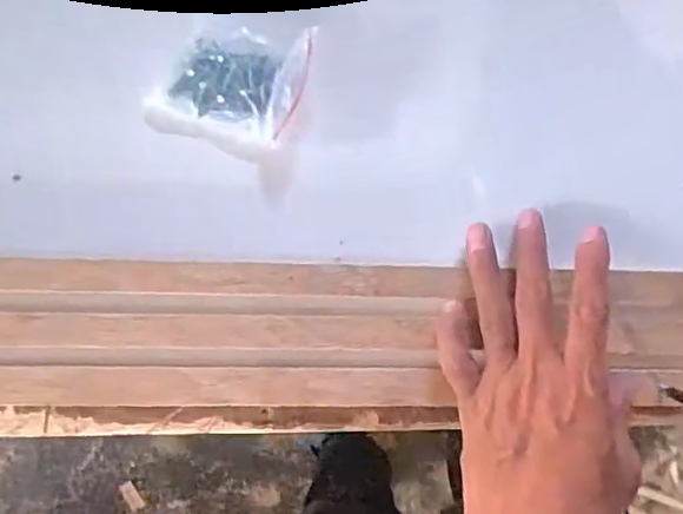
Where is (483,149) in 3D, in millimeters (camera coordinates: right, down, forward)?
(84, -64, 399)

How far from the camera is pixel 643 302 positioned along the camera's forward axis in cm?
38.9

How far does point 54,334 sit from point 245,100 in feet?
0.54

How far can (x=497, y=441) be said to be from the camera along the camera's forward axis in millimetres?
343

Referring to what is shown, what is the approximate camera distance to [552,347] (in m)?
0.34

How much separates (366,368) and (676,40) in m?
0.59

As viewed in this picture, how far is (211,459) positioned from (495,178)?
0.90 m

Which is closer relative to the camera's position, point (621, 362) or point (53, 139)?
point (621, 362)

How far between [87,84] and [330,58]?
2.126 ft

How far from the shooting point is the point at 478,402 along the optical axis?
1.162 ft

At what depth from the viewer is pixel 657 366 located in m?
0.39

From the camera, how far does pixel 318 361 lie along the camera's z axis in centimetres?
36.5

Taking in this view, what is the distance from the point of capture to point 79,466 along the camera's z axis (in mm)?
1120

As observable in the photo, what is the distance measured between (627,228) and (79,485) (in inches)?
40.50

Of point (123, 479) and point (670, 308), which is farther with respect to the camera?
point (123, 479)

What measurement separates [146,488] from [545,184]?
3.164 ft

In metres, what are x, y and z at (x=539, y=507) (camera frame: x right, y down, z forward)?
(0.094, 0.118, 0.317)

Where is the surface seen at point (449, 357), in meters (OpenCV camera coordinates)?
(0.058, 0.054, 0.360)

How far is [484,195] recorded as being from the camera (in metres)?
0.40

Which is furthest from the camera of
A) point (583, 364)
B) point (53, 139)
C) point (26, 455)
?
point (26, 455)

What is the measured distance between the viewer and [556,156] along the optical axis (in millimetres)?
399

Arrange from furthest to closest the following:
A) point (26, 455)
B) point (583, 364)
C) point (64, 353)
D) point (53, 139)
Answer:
point (26, 455) > point (53, 139) > point (64, 353) > point (583, 364)

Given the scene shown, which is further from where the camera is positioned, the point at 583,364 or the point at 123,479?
the point at 123,479
